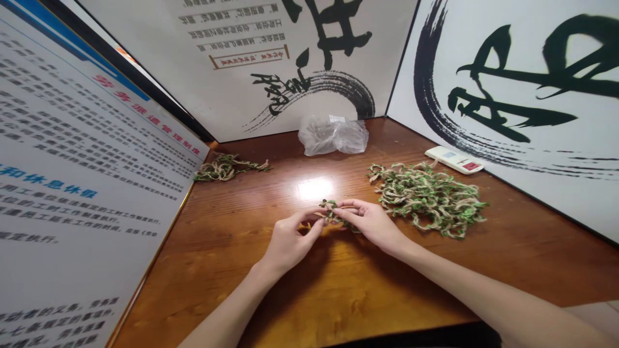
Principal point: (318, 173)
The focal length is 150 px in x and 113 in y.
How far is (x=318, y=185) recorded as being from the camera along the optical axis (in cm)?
38.9

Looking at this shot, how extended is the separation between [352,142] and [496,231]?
1.262 ft

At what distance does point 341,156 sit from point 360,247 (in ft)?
1.014

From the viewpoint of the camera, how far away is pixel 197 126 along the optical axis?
0.577 m

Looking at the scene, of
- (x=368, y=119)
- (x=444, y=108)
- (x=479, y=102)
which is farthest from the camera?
(x=368, y=119)

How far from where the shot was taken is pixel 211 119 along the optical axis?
525 millimetres

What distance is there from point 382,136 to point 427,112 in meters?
0.146

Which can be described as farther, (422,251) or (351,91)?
(351,91)

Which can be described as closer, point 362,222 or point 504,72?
point 362,222

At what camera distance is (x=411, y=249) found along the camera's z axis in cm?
19.7

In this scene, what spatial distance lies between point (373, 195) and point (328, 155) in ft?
0.685

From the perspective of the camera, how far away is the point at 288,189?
39.0cm

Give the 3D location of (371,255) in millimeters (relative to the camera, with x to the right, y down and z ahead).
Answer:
(93, 190, 265)

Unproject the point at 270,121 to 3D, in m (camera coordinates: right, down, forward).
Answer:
(-0.176, -0.257, 0.563)

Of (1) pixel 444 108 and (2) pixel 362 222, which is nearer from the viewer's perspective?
(2) pixel 362 222

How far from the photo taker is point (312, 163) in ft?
1.492

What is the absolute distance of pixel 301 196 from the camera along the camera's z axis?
37.0 cm

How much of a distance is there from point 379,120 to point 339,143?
304 millimetres

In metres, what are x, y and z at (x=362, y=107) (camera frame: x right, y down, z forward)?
(0.170, -0.334, 0.576)

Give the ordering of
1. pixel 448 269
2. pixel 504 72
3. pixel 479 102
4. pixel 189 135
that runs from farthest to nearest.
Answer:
1. pixel 189 135
2. pixel 479 102
3. pixel 504 72
4. pixel 448 269

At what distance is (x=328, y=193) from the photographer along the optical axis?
37.0cm

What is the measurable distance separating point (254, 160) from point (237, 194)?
16.7 centimetres

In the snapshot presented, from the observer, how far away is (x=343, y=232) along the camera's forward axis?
29.9cm
